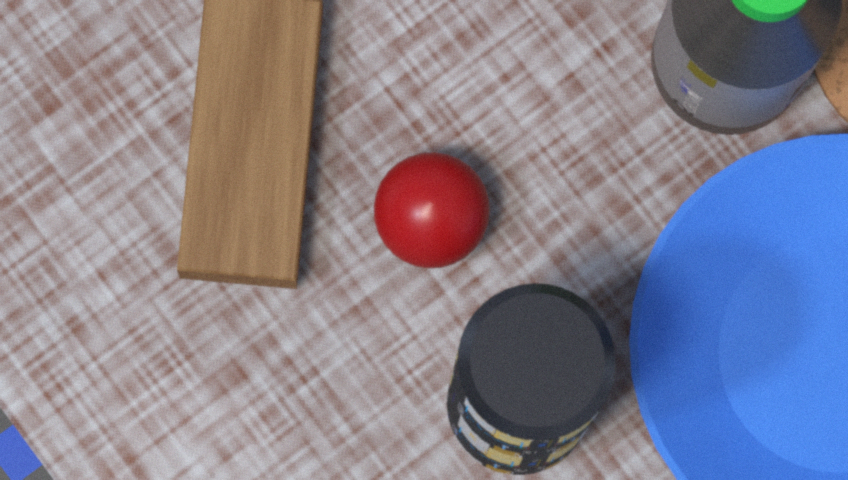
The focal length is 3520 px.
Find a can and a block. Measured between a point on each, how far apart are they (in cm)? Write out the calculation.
Can: pixel (529, 378), depth ≈ 117.4 cm
Block: pixel (250, 142), depth ≈ 129.7 cm
Offset across the image ≈ 12.9 cm
Depth offset = 129.7 - 117.4 = 12.3 cm
Distance = sqrt(offset across the image^2 + depth offset^2) = sqrt(12.9^2 + 12.3^2) = 17.8 cm
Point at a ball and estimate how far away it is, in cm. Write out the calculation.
Position in the image: (431, 210)
Edge pixels: (374, 210), (489, 210)
Apparent span = 489 - 374 = 115 px
Physical span ≈ 4.2 cm
Depth = focal length * physical span / apparent span = 3520 * 4.2 / 115 = 128.6 cm
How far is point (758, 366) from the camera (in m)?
1.31
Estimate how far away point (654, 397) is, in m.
1.29
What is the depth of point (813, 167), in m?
1.31
